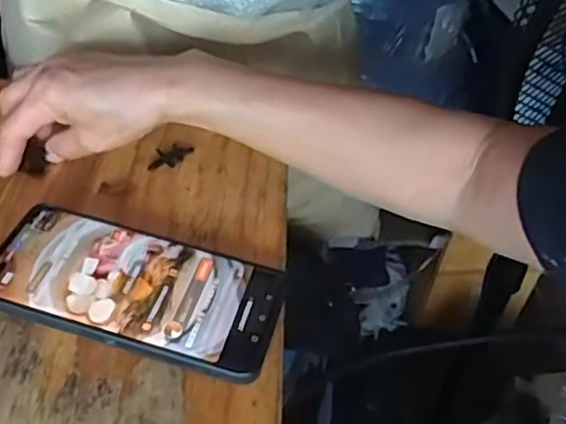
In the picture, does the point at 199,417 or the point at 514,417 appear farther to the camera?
the point at 514,417

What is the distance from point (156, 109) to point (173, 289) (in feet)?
0.37

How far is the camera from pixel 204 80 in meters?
0.40

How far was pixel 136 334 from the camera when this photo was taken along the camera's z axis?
1.166ft

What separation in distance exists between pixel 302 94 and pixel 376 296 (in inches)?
34.17

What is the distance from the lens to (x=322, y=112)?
403 millimetres

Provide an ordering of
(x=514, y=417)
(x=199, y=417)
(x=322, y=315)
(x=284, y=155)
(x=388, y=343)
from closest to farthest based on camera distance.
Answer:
1. (x=199, y=417)
2. (x=284, y=155)
3. (x=322, y=315)
4. (x=514, y=417)
5. (x=388, y=343)

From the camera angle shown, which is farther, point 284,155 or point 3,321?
point 284,155

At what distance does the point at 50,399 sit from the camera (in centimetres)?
33.8

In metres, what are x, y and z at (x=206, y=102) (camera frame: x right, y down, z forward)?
(-0.047, -0.067, 0.407)

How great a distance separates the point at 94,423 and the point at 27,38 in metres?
0.32

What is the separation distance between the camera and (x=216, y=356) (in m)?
0.35

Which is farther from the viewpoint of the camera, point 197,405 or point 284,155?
point 284,155

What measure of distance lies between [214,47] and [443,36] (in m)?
0.46

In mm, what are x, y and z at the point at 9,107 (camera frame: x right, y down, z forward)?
(-181, -69, 439)

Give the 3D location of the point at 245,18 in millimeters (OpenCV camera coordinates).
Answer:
(-27, -140, 485)

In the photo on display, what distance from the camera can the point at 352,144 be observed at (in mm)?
409

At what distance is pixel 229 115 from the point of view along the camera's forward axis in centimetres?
41.2

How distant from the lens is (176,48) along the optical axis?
0.50 m

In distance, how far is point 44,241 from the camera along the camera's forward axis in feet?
1.28

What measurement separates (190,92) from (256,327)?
0.15 meters

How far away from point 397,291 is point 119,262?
3.032 ft

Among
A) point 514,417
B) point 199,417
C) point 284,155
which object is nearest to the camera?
point 199,417
